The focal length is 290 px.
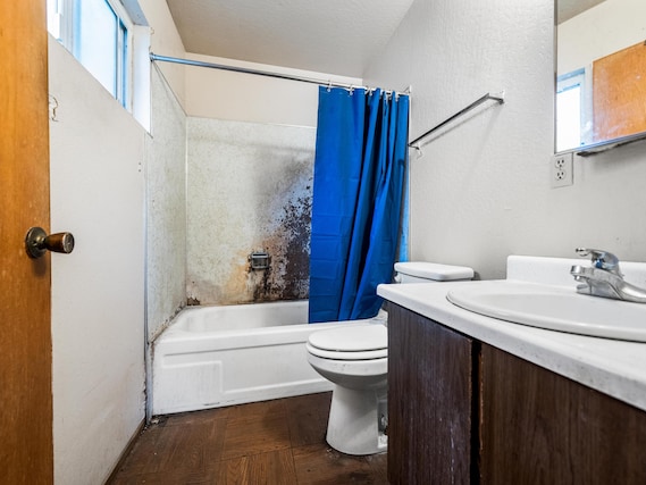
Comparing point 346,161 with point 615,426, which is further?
point 346,161

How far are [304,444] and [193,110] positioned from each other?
91.7 inches

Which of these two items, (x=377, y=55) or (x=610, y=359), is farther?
(x=377, y=55)

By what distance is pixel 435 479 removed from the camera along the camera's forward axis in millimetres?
634

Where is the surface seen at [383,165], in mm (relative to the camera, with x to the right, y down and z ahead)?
(385, -487, 1839)

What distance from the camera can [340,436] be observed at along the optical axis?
4.07ft

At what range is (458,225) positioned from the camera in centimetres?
141

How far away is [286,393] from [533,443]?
1425 mm

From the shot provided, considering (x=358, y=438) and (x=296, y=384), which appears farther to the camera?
(x=296, y=384)

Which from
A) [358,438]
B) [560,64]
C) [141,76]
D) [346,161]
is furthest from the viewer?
[346,161]

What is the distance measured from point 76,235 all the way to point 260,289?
156cm

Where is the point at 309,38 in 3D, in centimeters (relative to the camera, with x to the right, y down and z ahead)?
(-9, -143, 207)

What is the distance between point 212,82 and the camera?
2.33 meters

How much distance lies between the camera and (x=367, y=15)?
184 cm

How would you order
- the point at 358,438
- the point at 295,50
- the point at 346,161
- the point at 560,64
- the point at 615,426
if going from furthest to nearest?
the point at 295,50
the point at 346,161
the point at 358,438
the point at 560,64
the point at 615,426

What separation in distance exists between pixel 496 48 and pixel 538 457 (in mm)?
1383

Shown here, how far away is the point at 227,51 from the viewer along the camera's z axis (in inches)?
89.6

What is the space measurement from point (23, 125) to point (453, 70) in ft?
5.24

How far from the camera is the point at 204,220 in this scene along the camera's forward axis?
2.31m

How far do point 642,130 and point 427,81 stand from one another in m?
1.15

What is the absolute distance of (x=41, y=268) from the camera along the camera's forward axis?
2.11 feet

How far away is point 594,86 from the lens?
0.82m

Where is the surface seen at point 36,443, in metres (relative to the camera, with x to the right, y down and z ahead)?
(-0.59, 0.42, 0.64)
